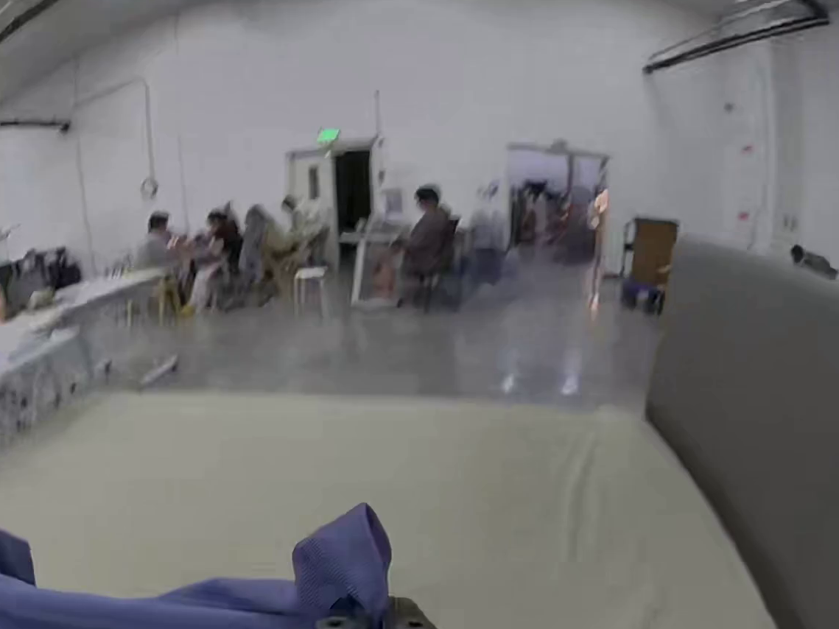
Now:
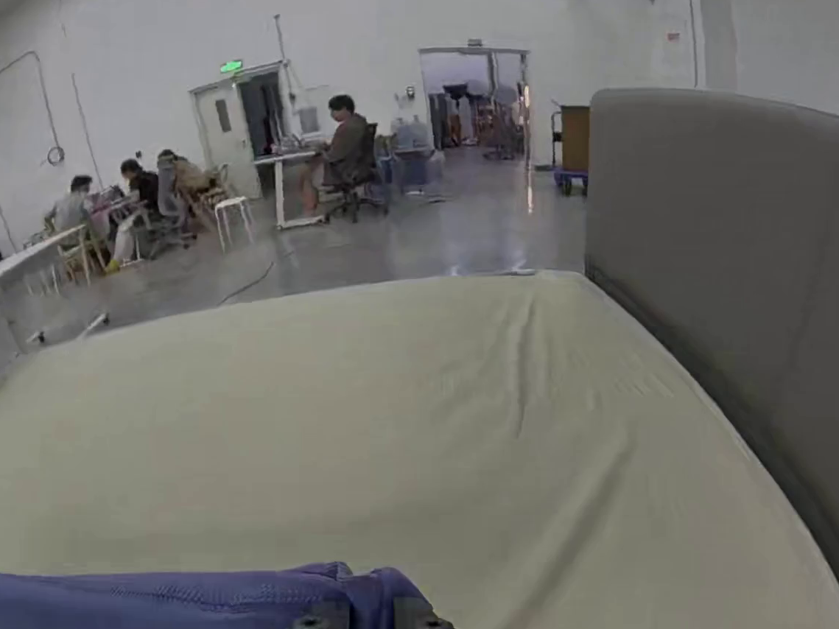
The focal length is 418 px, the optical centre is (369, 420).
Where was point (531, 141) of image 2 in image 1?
[602, 246]
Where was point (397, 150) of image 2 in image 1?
[474, 245]
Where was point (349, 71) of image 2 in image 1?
[438, 157]
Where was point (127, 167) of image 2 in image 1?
[215, 216]
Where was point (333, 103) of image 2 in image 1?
[420, 192]
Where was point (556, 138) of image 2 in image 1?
[627, 248]
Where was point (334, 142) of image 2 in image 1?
[417, 231]
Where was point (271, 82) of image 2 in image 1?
[363, 159]
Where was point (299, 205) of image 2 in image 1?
[375, 285]
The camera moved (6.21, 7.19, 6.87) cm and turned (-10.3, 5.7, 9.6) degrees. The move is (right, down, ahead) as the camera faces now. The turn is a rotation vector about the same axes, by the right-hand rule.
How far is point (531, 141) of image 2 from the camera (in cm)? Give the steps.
Same point in image 1: (602, 246)
Lens distortion: too large to triangulate
Estimated depth ≈ 542.3 cm
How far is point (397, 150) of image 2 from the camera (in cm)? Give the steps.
Same point in image 1: (474, 245)
Lens distortion: too large to triangulate
Estimated depth ≈ 486.6 cm
